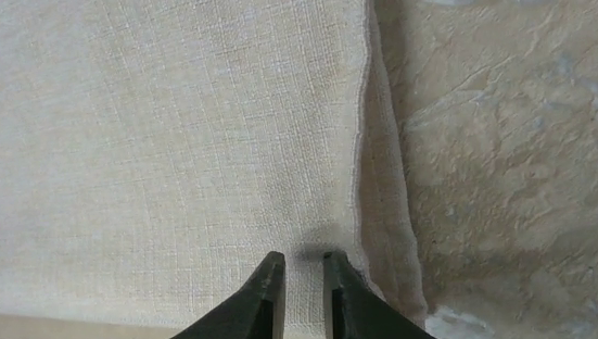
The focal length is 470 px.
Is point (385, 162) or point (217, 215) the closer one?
point (385, 162)

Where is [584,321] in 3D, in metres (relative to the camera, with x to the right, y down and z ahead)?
(0.076, 0.040, 0.120)

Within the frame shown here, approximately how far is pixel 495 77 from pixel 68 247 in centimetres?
18.8

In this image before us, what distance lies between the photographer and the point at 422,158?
0.127 m

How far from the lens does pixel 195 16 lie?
14.6 cm

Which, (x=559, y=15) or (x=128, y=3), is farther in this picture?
(x=128, y=3)

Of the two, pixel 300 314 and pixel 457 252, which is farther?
pixel 300 314

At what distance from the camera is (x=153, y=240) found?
7.30 inches

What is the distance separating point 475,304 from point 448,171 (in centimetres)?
4.1

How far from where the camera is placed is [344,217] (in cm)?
14.3

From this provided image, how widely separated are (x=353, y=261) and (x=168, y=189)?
7.4 centimetres

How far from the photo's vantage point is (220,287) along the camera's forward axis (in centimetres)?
17.7

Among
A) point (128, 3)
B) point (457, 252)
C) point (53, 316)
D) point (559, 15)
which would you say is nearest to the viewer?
point (559, 15)

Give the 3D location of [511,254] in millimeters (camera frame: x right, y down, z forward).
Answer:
(57, 23, 124)

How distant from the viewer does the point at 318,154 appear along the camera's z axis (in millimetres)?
141

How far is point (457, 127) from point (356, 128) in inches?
1.06

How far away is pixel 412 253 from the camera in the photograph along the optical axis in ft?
0.443

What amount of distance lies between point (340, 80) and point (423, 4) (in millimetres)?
28

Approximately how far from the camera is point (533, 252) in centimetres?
12.1

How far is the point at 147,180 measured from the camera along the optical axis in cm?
17.7

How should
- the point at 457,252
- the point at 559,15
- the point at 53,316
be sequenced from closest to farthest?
the point at 559,15 < the point at 457,252 < the point at 53,316

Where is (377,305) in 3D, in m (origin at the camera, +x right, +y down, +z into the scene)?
(0.016, 0.028, 0.096)

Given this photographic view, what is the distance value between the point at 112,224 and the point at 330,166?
0.341 ft
